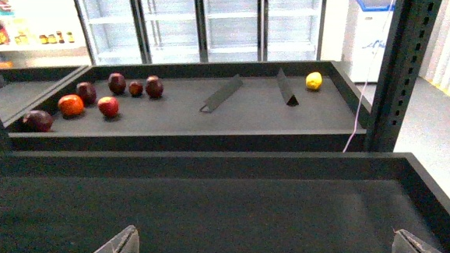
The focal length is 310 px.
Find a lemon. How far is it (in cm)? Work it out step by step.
Position in the image: (314, 80)
Endpoints: (314, 72), (314, 91)
Size in the image = 91 - 72 = 19 px
Physical size ≈ 8.5 cm
Depth = focal length · physical size / size in the image = 310 · 8.5 / 19 = 138.7 cm
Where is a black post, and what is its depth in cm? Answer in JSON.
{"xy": [399, 66], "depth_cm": 68.0}
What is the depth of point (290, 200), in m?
0.736
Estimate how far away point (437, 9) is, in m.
0.611
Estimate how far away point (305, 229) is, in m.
0.657
